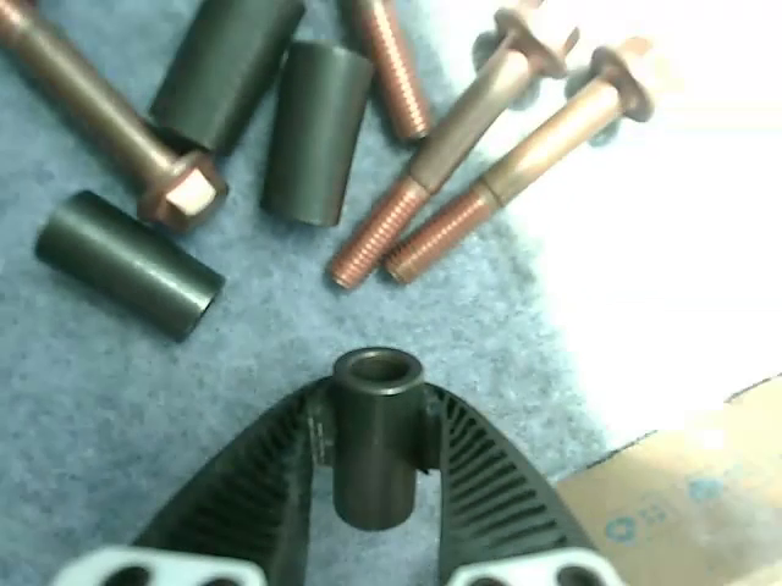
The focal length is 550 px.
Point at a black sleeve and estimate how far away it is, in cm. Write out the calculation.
Location: (374, 435)
Edges: (377, 348), (377, 529)
Span in the image = 529 - 348 = 181 px
Real span: about 3.9 cm
Depth = focal length * real span / span in the image = 550 * 3.9 / 181 = 11.9 cm
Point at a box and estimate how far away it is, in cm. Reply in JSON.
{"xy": [683, 488], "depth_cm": 13.5}
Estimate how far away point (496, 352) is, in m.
0.15
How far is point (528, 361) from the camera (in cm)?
14.9
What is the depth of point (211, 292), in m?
0.12
